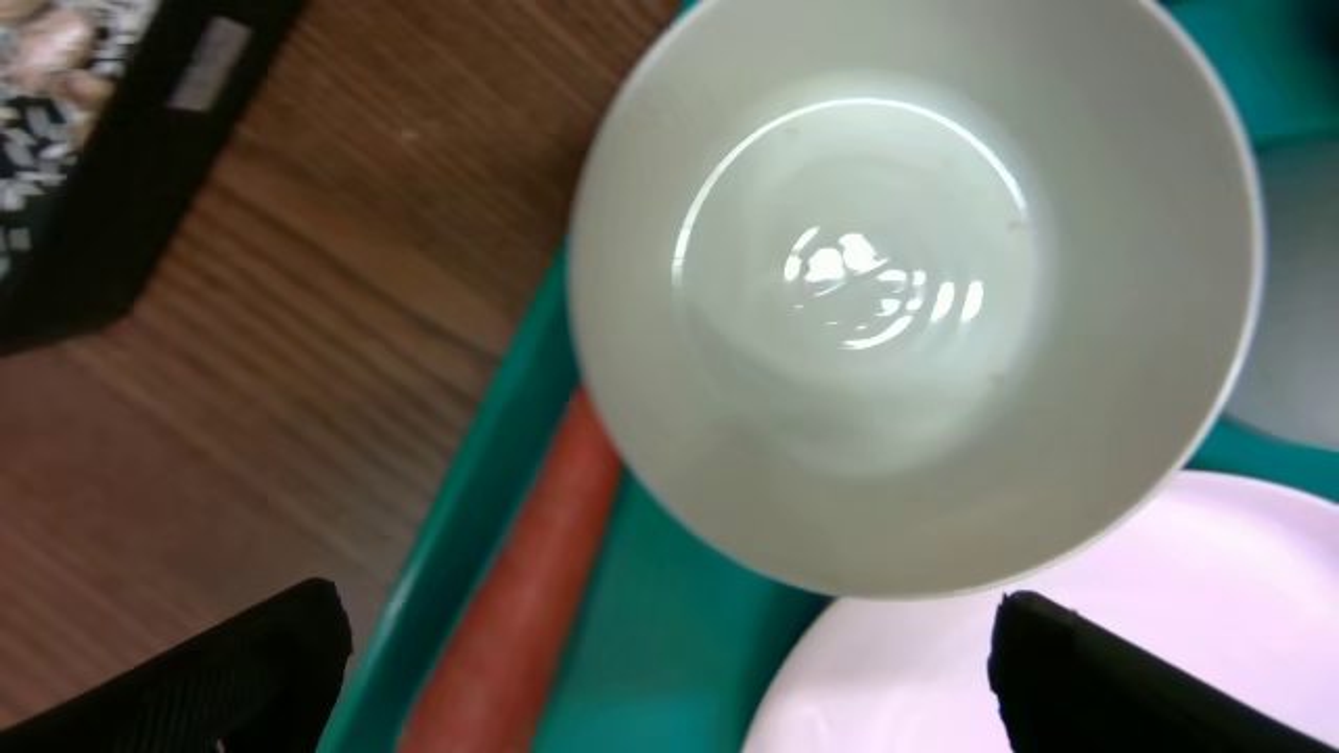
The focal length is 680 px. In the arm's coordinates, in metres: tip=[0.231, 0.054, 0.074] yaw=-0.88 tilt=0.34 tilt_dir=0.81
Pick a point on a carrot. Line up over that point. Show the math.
Carrot: at (486, 693)
Spot straight below the gripper: (681, 472)
Offset right in the picture ≈ -0.046 m
Offset up in the picture ≈ -0.050 m
Picture right, in the arm's axes = (cos(yaw), sin(yaw)) = (cos(-0.88), sin(-0.88)) = (0.637, -0.771)
Picture up, in the arm's axes = (-sin(yaw), cos(yaw)) = (0.771, 0.637)
Move = offset right × picture right + offset up × picture up = -0.046 × (0.637, -0.771) + (-0.050) × (0.771, 0.637) = (-0.068, 0.004) m
Goal = tip + move = (0.231, 0.054) + (-0.068, 0.004) = (0.163, 0.058) m
Distance to move = √((-0.068)² + 0.004²) = 0.068 m
Lined up to begin with (within 0.02 m)? 0.068 ≥ 0.02, so no
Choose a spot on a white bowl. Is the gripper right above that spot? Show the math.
White bowl: at (917, 218)
Spot straight below the gripper: (681, 472)
Offset right in the picture ≈ 0.053 m
Offset up in the picture ≈ 0.064 m
Picture right, in the arm's axes = (cos(yaw), sin(yaw)) = (cos(-0.88), sin(-0.88)) = (0.637, -0.771)
Picture up, in the arm's axes = (-sin(yaw), cos(yaw)) = (0.771, 0.637)
Move = offset right × picture right + offset up × picture up = 0.053 × (0.637, -0.771) + 0.064 × (0.771, 0.637) = (0.083, 0.000) m
Goal = tip + move = (0.231, 0.054) + (0.083, 0.000) = (0.314, 0.054) m
Distance to move = √(0.083² + 0.000²) = 0.083 m
Lined up (within 0.02 m)? 0.083 ≥ 0.02, so no
